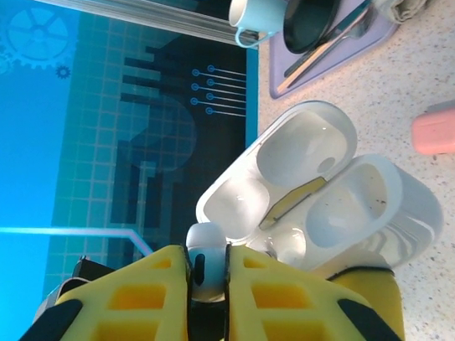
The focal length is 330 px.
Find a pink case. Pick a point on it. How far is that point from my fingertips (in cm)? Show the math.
Where the fingertips would meet: pixel (208, 265), depth: about 9.3 cm
Pink case: pixel (442, 131), depth: about 32.3 cm
Ahead = object depth - fingertip depth = 32.3 - 9.3 = 23.0 cm
Right of the fingertips: about 23.6 cm
Down from the fingertips: about -4.6 cm
Distance = sqrt(ahead^2 + right^2 + down^2) = sqrt(23.0^2 + 23.6^2 + (-4.6)^2) = 33.3 cm
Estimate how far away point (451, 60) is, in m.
0.343
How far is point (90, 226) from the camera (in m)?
0.658
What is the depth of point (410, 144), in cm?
37.6
